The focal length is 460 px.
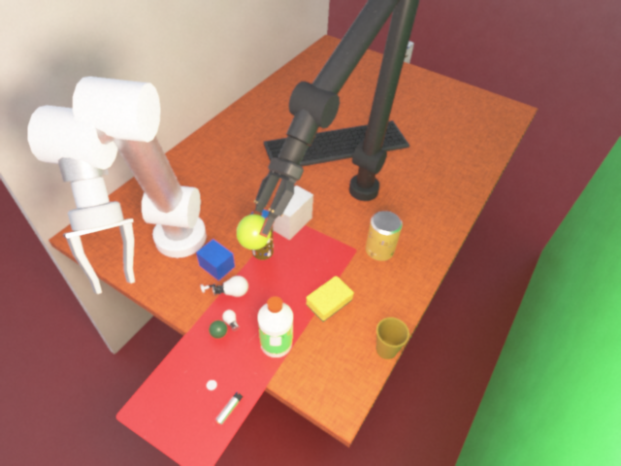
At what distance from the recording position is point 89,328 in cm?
168.3

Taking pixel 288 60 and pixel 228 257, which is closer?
pixel 228 257

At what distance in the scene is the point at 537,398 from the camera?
0.925m

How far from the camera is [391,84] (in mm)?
1054

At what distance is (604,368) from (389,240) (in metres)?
0.519

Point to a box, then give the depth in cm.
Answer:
(295, 214), 113.9 cm

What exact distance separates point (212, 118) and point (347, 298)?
2.607 feet

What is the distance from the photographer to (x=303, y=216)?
3.896 feet

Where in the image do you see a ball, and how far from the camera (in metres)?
[217, 329], 0.975 metres

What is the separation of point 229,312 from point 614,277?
75.1 cm

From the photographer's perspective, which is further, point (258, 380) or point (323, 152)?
point (323, 152)

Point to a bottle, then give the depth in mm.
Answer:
(276, 327), 893 mm

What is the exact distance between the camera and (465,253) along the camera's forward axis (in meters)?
1.977

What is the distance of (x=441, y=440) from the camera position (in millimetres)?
1481

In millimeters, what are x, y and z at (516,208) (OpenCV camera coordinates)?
(961, -115, 2166)

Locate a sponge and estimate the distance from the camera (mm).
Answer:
[329, 299], 1037 mm

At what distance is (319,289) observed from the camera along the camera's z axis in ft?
3.453

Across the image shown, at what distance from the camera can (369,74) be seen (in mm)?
1713

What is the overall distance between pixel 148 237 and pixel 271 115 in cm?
60.1

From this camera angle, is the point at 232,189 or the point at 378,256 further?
the point at 232,189

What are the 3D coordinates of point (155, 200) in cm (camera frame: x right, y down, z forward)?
(-33.0, -6.9, 99.0)
